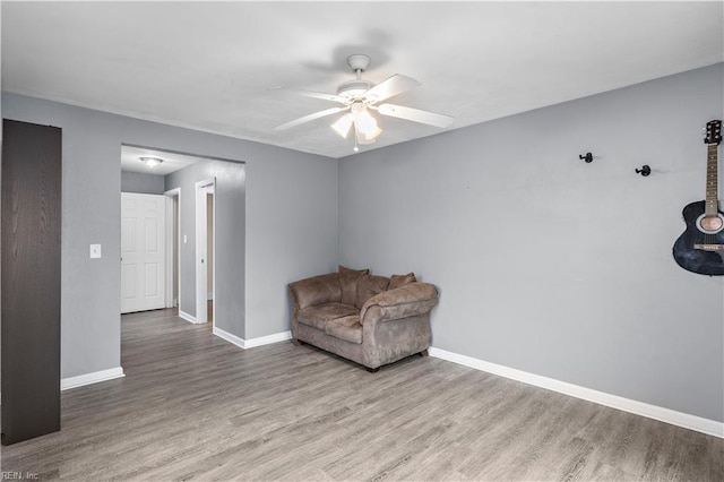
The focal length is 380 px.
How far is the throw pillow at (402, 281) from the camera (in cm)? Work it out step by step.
Edge pixels: (388, 286), (416, 277)
True size ≈ 33.1 cm
Apparent size = √((416 − 388)² + (286 − 277)²) = 29 px
Depth = focal length × true size / apparent size = 380 × 33.1 / 29 = 433.7 cm
